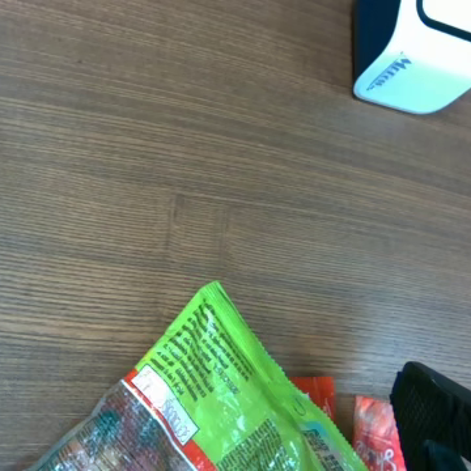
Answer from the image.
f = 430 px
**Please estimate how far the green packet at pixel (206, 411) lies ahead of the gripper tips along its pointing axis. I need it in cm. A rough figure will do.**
Approximately 9 cm

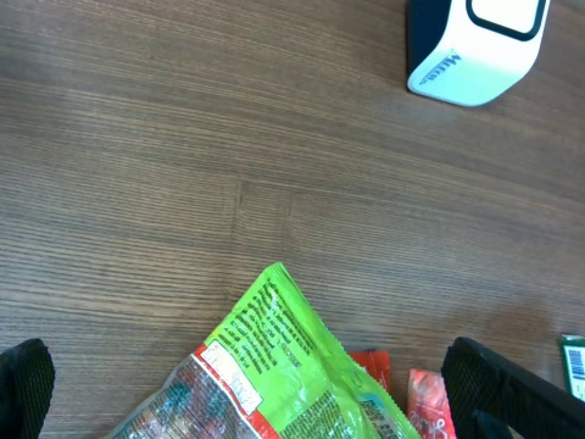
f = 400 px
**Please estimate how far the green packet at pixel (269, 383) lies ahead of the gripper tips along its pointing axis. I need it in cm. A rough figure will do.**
Approximately 9 cm

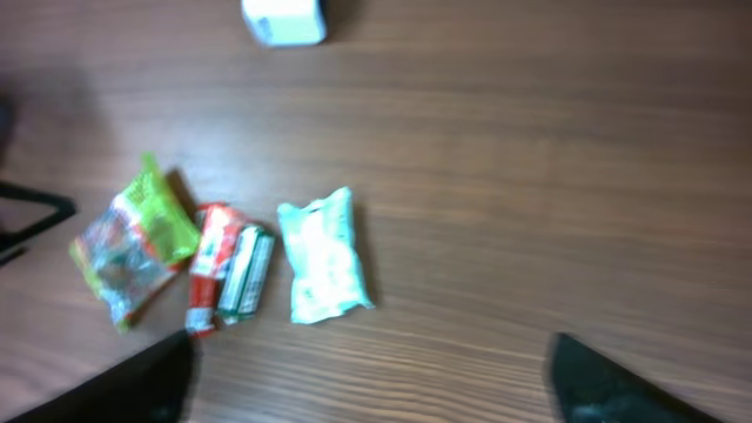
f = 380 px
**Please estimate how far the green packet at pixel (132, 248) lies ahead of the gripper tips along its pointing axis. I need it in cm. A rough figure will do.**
Approximately 31 cm

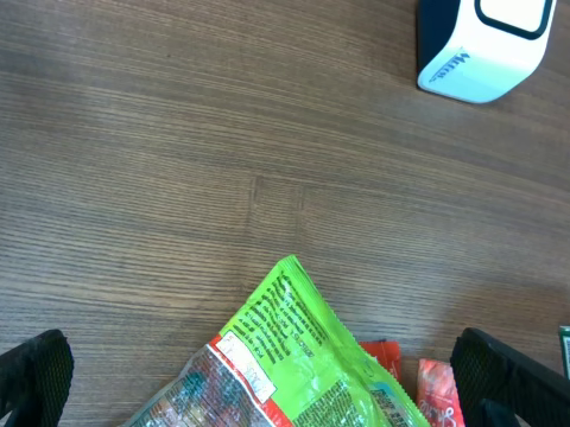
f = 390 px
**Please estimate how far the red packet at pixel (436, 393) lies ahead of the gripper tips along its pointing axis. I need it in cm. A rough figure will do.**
Approximately 11 cm

